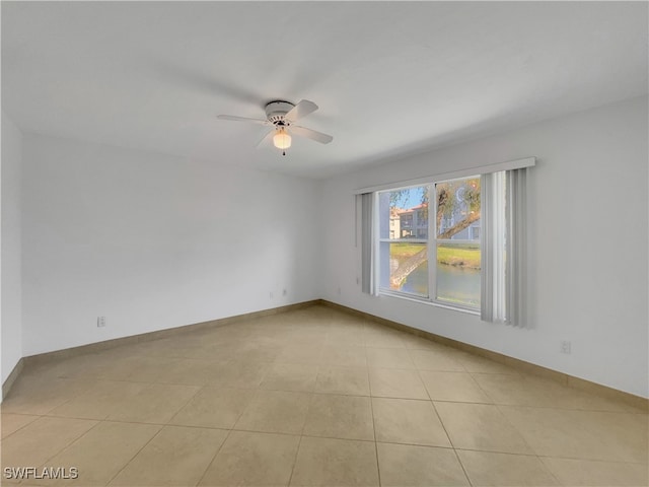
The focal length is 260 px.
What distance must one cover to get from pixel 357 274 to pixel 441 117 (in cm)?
278

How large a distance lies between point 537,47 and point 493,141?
145cm

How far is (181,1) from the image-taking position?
47.9 inches

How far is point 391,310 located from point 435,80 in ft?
10.1

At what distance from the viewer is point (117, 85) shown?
1894 millimetres

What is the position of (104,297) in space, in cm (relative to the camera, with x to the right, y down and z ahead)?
(-268, 66, 315)

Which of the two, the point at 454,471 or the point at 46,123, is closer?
the point at 454,471

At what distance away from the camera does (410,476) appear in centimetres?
146

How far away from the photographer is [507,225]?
2.73 m

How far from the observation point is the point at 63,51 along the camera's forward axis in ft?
5.06

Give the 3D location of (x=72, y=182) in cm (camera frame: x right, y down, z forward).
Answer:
(-289, -70, 296)

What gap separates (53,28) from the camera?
4.53 feet

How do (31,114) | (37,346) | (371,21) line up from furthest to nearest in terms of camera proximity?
(37,346), (31,114), (371,21)

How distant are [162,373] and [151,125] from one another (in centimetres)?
249

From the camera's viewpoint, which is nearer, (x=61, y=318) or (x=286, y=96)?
(x=286, y=96)

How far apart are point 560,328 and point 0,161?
5226 mm

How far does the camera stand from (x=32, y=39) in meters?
1.45

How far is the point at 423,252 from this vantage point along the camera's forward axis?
3.74 meters

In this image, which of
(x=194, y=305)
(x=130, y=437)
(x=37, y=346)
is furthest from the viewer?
(x=194, y=305)

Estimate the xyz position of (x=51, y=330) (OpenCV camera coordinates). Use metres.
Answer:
(-3.01, 0.96, 2.85)

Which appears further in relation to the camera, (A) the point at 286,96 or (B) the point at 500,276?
(B) the point at 500,276

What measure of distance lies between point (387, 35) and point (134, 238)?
3.57 metres

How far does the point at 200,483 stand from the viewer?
142 centimetres
